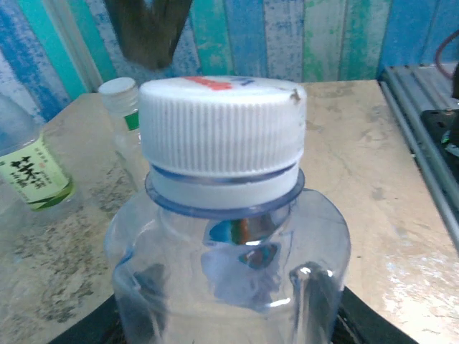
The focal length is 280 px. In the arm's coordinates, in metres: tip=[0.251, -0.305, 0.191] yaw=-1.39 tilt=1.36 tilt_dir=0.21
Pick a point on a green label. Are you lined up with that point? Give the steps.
Green label: at (29, 168)
Going straight down, the gripper lands: below the picture
Error right in the picture ≈ -0.253 m
Error up in the picture ≈ 0.201 m
Picture right, in the arm's axes = (cos(yaw), sin(yaw)) = (cos(-1.39), sin(-1.39)) = (0.180, -0.984)
Picture up, in the arm's axes = (-sin(yaw), cos(yaw)) = (0.984, 0.180)
Move = error right × picture right + error up × picture up = -0.253 × (0.180, -0.984) + 0.201 × (0.984, 0.180) = (0.152, 0.285) m
Target = tip + move = (0.251, -0.305) + (0.152, 0.285) = (0.403, -0.020) m
Distance to move = √(0.152² + 0.285²) = 0.323 m
Lined up (within 0.02 m)? 0.323 ≥ 0.02, so no
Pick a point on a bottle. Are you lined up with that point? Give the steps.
Bottle: at (118, 92)
Going straight down, the gripper lands: below the picture
Error right in the picture ≈ -0.119 m
Error up in the picture ≈ 0.218 m
Picture right, in the arm's axes = (cos(yaw), sin(yaw)) = (cos(-1.39), sin(-1.39)) = (0.180, -0.984)
Picture up, in the arm's axes = (-sin(yaw), cos(yaw)) = (0.984, 0.180)
Move = error right × picture right + error up × picture up = -0.119 × (0.180, -0.984) + 0.218 × (0.984, 0.180) = (0.193, 0.156) m
Target = tip + move = (0.251, -0.305) + (0.193, 0.156) = (0.444, -0.149) m
Distance to move = √(0.193² + 0.156²) = 0.248 m
Lined up (within 0.02 m)? 0.248 ≥ 0.02, so no
